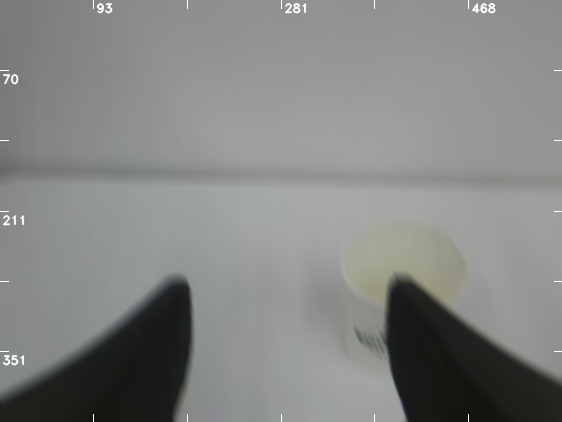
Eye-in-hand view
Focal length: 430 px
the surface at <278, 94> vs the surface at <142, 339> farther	surface at <278, 94>
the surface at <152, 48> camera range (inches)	18.4
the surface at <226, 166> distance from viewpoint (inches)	22.6
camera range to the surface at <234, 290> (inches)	16.8
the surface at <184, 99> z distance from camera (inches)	20.0
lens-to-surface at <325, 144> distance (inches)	21.5
